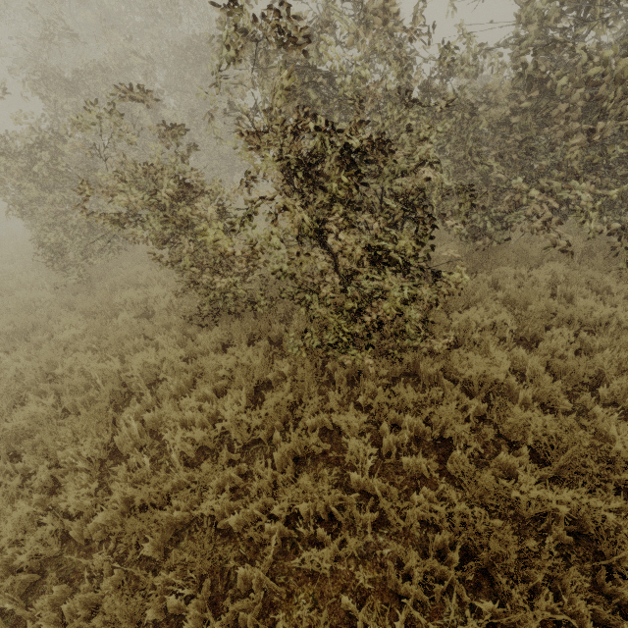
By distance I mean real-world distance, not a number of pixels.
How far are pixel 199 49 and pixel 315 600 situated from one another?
13.0 metres

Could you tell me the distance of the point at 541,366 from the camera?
473 cm

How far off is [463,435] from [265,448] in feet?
8.52

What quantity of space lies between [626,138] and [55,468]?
9396mm

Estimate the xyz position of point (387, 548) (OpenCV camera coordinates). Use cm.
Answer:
(77, 246, 330)

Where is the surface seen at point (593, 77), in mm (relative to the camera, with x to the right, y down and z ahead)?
(3577, -3036, 4023)

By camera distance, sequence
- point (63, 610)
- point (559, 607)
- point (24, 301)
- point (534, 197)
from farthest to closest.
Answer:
point (24, 301) > point (534, 197) > point (63, 610) > point (559, 607)

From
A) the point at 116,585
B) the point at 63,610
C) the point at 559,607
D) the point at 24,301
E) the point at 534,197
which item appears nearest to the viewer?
the point at 559,607

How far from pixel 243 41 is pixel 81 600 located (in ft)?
17.8

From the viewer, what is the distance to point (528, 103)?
525cm

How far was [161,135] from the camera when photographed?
4.78m

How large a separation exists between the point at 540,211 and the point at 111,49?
1083cm

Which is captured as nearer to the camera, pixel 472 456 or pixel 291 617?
pixel 291 617

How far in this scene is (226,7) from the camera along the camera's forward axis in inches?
88.8

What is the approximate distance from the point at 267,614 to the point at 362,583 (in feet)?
3.10

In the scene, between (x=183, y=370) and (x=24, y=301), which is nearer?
(x=183, y=370)

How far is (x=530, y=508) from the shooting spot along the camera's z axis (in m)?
3.16

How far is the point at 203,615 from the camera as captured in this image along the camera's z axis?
2930mm

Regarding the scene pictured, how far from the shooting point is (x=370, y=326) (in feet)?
12.4

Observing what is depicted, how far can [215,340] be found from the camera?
19.7ft

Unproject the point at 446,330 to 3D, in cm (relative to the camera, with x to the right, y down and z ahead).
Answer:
(246, 30, 581)

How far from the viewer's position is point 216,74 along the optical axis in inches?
107
